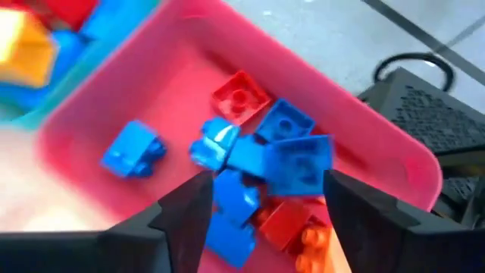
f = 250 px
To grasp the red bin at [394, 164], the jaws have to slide right.
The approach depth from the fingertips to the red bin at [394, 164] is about 4.3 centimeters.
